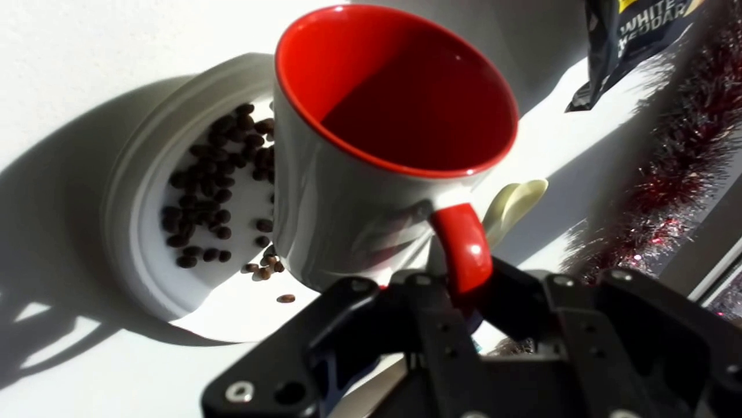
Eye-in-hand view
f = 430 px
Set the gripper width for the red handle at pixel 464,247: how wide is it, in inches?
0.5 in
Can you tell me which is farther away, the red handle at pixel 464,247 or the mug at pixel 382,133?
The mug
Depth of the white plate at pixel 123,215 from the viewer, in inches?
8.9 in
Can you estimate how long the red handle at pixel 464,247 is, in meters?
0.026 m
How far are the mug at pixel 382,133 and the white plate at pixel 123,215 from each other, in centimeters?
14.7 cm
